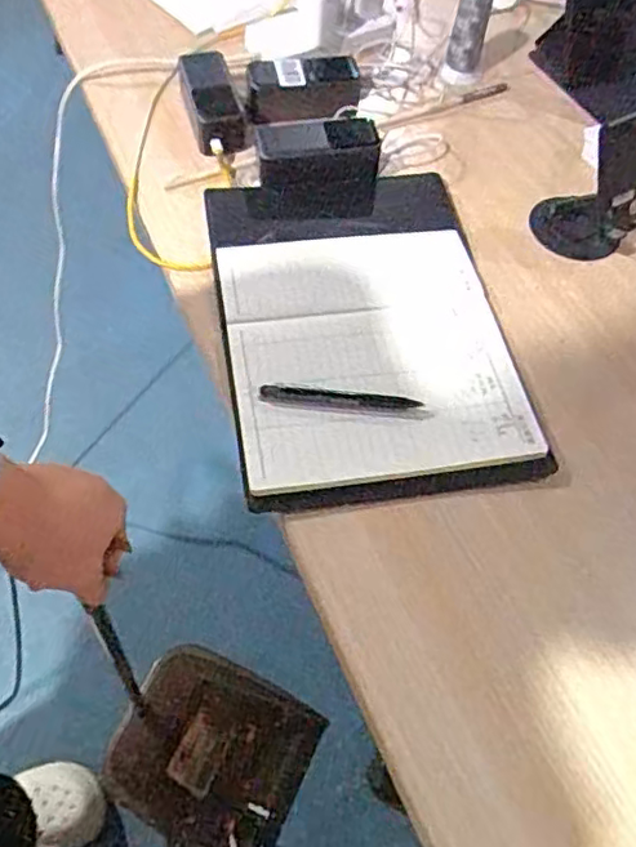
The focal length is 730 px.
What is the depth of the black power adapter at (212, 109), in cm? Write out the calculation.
Opposite edges: (196, 52), (229, 155)
True span ≈ 12.2 cm
Span in pixels = sqrt((229 - 196)^2 + (155 - 52)^2) = 108 px
Depth = focal length * true span / span in pixels = 730 * 12.2 / 108 = 82.5 cm
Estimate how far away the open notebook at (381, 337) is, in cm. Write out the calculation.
Opposite edges: (381, 176), (424, 496)
True span ≈ 30.0 cm
Span in pixels = sqrt((424 - 381)^2 + (496 - 176)^2) = 323 px
Depth = focal length * true span / span in pixels = 730 * 30.0 / 323 = 67.8 cm
